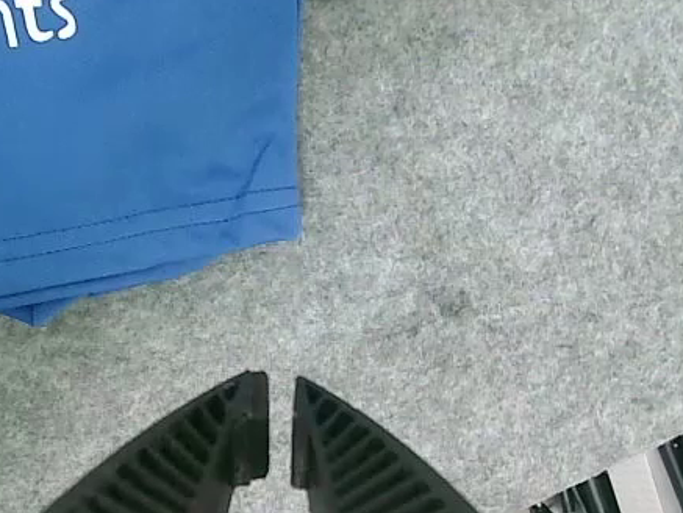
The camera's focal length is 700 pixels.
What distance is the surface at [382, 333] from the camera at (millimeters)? 281 millimeters.
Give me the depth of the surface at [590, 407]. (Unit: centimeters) 31.0 centimeters.
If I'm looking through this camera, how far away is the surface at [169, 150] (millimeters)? 228 millimeters.
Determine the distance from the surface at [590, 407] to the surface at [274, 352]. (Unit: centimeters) 14.3 centimeters.
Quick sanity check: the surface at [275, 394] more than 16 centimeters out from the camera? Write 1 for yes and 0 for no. 1
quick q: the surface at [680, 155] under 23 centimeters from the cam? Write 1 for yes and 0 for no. 0
